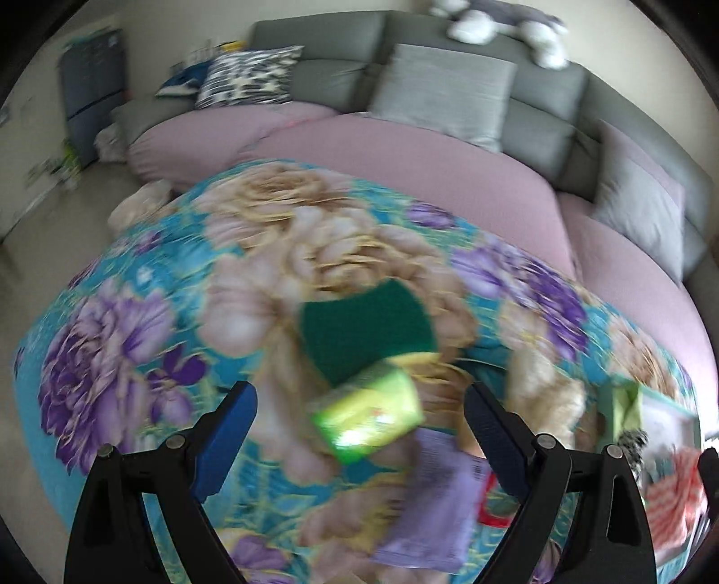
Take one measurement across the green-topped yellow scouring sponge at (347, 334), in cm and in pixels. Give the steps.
Physical size ~ 9.7 cm
Opposite edges: (305, 350), (423, 308)
Apparent size = sqrt((423 - 305)**2 + (350 - 308)**2) = 125 px
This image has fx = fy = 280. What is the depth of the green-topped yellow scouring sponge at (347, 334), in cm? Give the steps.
Depth = focal length * physical size / apparent size = 280 * 9.7 / 125 = 21.7 cm
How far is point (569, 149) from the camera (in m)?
0.594
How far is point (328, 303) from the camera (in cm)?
21.3
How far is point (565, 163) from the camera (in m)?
0.619
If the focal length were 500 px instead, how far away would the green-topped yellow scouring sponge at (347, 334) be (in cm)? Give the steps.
Depth = focal length * physical size / apparent size = 500 * 9.7 / 125 = 38.8 cm
